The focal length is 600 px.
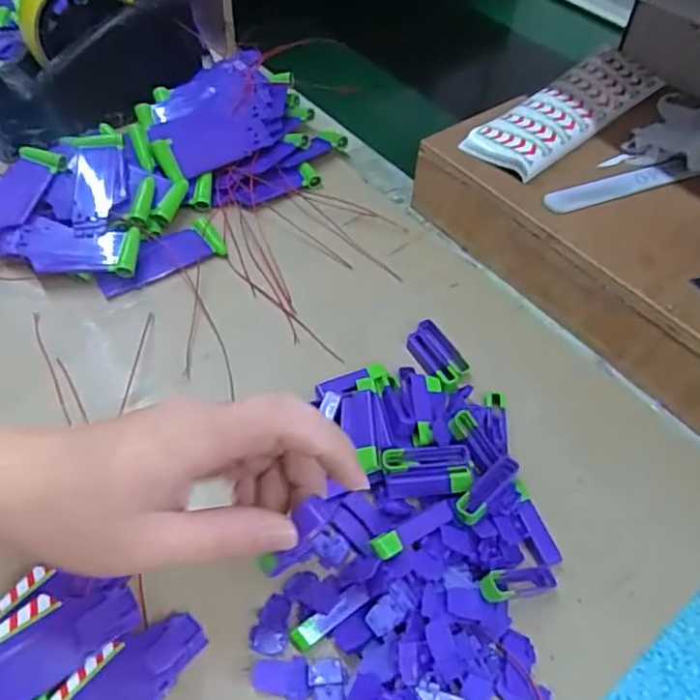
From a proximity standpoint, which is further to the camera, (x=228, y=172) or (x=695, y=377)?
(x=228, y=172)

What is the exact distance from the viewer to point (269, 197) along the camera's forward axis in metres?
0.467

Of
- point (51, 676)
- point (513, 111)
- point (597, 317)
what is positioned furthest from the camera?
point (513, 111)

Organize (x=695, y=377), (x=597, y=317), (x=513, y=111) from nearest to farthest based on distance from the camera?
(x=695, y=377), (x=597, y=317), (x=513, y=111)

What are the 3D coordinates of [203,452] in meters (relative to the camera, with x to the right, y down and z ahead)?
(-0.052, 0.037, 0.214)

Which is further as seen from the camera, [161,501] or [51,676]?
[51,676]

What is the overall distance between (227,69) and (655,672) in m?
0.519

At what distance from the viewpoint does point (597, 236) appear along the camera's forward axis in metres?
0.378

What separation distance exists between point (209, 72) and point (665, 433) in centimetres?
44.9

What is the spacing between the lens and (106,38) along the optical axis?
1.594 feet

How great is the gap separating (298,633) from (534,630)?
0.113m

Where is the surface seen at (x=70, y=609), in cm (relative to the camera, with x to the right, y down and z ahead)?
(-12.9, 12.0, 27.8)

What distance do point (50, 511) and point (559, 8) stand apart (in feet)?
2.465

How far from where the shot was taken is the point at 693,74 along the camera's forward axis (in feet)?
1.549

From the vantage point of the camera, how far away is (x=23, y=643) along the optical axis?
26.7 centimetres

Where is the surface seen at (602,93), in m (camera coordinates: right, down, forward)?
(0.190, -0.193, 0.452)

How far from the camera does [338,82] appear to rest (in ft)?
1.916

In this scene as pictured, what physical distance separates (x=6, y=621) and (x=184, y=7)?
0.456 meters

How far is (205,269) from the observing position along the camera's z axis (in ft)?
1.402

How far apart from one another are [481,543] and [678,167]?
11.99 inches

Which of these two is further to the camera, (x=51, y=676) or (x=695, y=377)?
(x=695, y=377)

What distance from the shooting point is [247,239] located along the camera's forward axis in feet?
1.457

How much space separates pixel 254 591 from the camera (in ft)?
0.974
